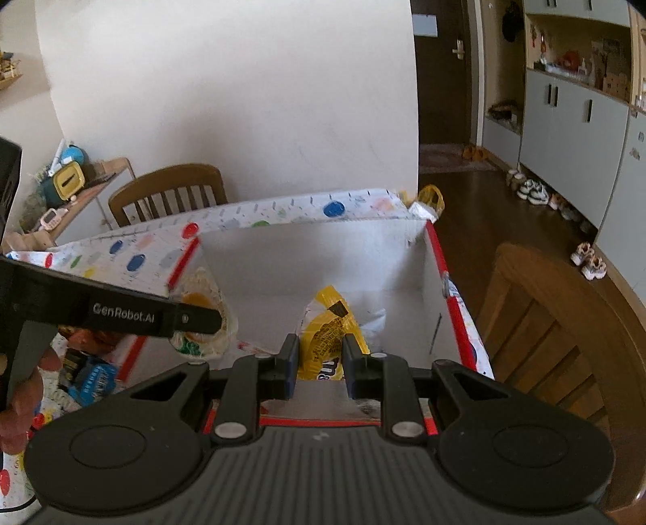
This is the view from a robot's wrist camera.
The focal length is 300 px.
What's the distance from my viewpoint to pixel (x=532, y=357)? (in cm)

Around 39.6 centimeters

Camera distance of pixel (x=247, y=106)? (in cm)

Around 103.9 centimeters

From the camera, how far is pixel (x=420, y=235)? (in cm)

Around 32.0 centimeters

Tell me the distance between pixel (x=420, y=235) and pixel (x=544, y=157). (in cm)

Around 209.7 centimeters

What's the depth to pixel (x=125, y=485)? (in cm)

Around 3.4 centimeters

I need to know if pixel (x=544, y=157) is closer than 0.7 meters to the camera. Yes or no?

No

